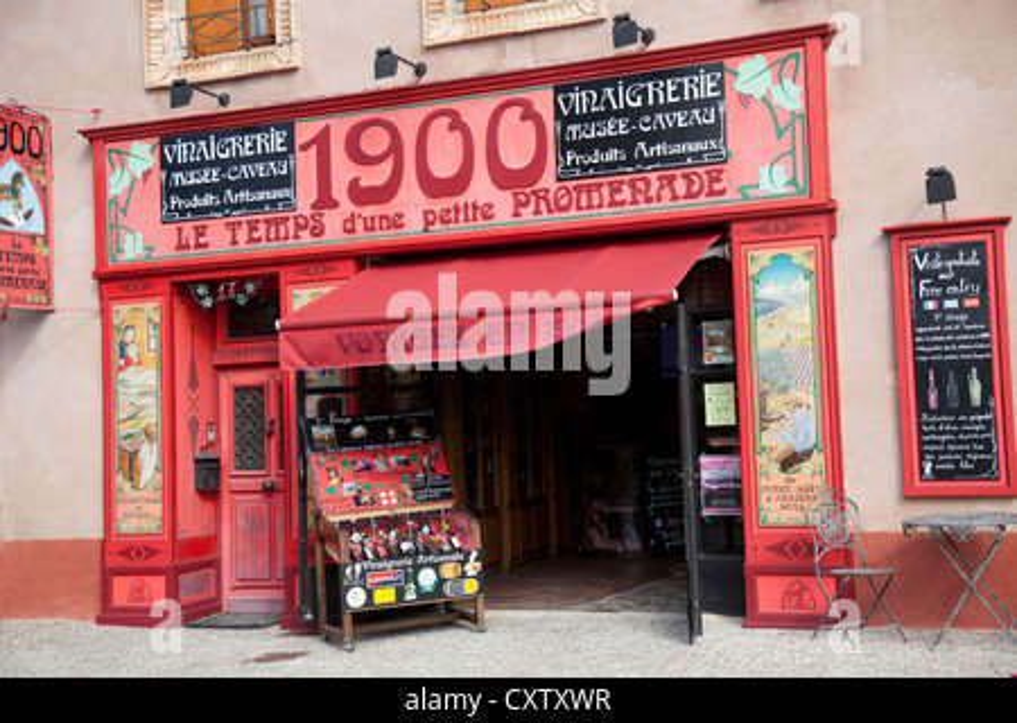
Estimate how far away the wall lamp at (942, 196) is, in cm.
740.2
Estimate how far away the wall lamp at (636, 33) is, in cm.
828.1
